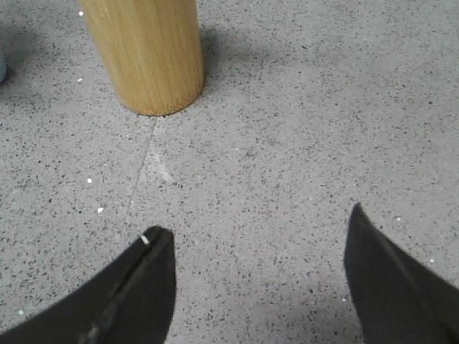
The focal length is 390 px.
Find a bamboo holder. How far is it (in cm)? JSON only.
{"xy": [139, 7], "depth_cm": 24.5}
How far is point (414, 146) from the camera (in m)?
0.323
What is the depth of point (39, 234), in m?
0.280
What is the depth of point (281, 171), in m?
0.309
